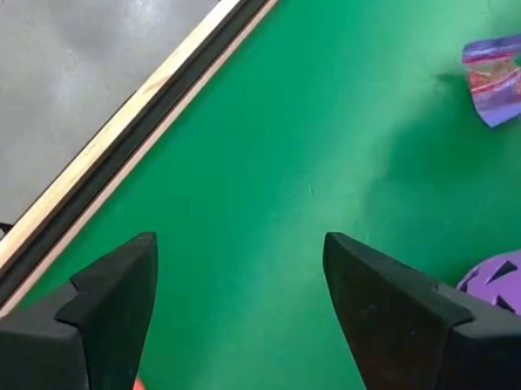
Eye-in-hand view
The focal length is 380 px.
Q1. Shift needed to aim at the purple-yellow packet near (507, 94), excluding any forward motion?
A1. right by 0.311 metres, then up by 0.010 metres

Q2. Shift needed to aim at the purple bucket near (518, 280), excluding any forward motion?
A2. right by 0.209 metres, then down by 0.100 metres

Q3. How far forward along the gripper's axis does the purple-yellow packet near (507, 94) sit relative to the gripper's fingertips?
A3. 0.324 metres

